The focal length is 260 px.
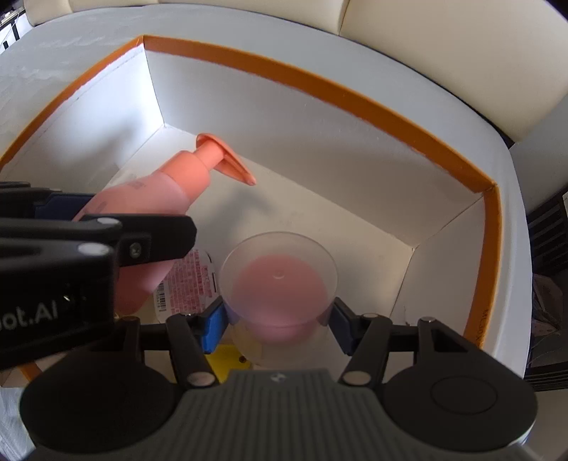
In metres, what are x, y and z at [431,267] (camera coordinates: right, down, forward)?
(0.110, 0.021, 0.172)

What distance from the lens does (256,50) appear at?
0.34m

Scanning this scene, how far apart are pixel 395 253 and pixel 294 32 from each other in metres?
0.43

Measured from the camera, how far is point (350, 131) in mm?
158

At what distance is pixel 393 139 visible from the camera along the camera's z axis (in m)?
0.15

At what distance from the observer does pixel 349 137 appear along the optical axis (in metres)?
0.16

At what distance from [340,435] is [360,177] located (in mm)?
179

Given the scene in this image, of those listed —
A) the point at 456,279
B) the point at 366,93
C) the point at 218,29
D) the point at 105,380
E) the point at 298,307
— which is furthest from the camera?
the point at 218,29

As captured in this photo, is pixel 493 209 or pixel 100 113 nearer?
pixel 493 209

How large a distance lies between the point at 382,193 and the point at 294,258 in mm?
107

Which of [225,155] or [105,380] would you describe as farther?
[225,155]

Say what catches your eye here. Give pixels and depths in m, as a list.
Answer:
- pink-labelled packet (187, 283): 0.177 m

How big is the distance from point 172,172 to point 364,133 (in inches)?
4.61

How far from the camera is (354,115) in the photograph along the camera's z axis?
0.15m

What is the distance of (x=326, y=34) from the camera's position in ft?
1.30

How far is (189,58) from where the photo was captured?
0.524 ft

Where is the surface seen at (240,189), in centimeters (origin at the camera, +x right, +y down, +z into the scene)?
(-3.5, -4.4, 23.0)

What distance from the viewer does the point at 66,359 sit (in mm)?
51
